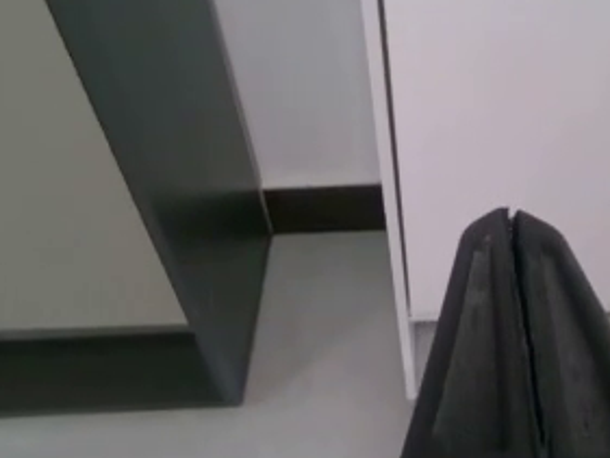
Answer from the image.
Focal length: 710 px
the point at x=74, y=333 camera range: 714 mm
camera depth of the point at x=572, y=7: 436 mm
d(the point at x=398, y=111, the point at x=22, y=361): 555 mm
d(the point at x=133, y=81, the point at x=324, y=46): 273 mm
